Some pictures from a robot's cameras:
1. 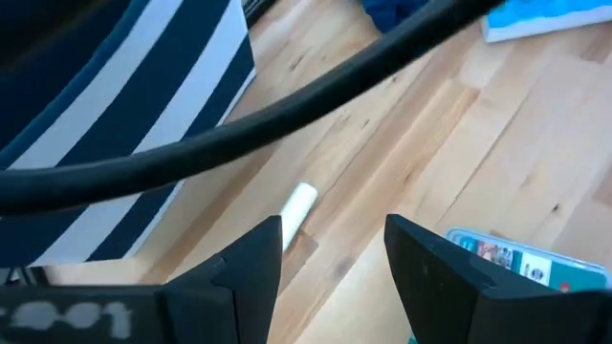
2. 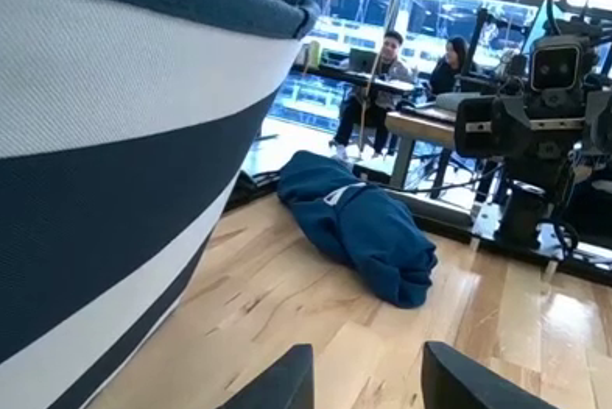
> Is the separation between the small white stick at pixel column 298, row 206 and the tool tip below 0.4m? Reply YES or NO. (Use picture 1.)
YES
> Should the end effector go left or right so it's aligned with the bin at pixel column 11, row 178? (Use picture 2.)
left
